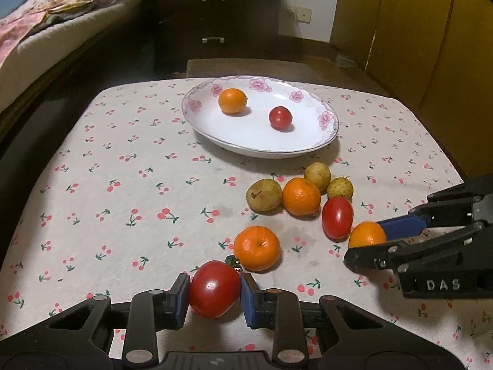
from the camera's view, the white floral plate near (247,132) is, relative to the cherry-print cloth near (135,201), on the right.
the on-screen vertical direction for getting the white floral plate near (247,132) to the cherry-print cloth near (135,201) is down
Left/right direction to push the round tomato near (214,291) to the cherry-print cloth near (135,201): left.
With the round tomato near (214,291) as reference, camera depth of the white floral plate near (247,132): farther.
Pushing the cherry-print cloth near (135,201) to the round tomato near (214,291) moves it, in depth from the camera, closer
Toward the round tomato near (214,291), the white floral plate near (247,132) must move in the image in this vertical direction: down.
